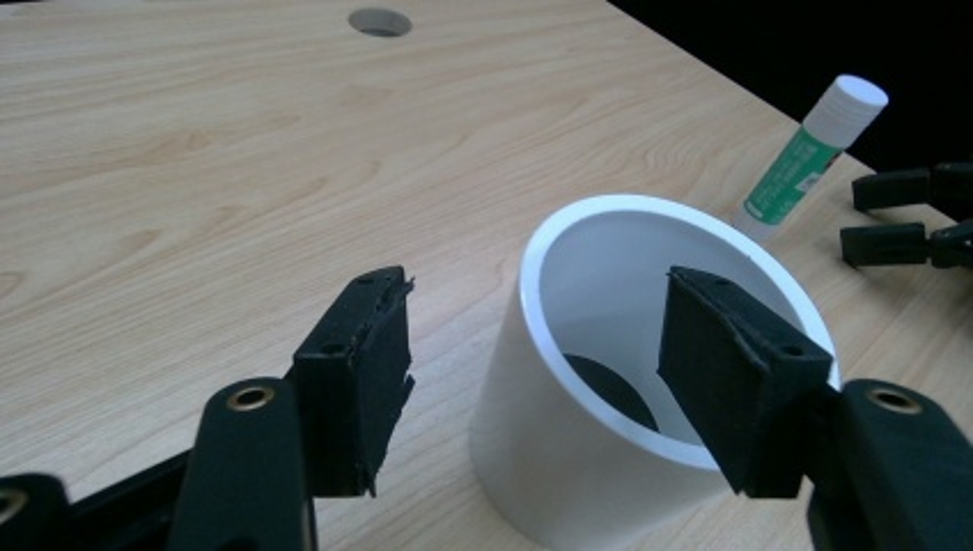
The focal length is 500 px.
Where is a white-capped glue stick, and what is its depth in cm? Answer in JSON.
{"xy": [852, 102], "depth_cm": 23.7}
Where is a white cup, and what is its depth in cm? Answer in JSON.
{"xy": [588, 476], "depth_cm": 12.6}
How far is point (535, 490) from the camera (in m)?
0.149
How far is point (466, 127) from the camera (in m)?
0.328
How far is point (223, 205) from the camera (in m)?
0.249
